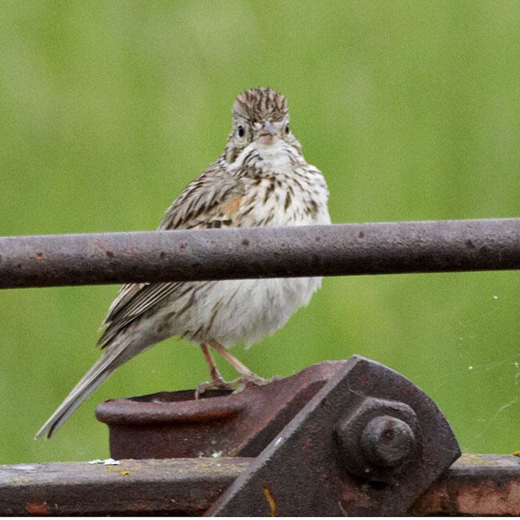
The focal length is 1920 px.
What's the actual width across the metal nut located at x=378, y=438 in cm?
roughly 2.6 cm
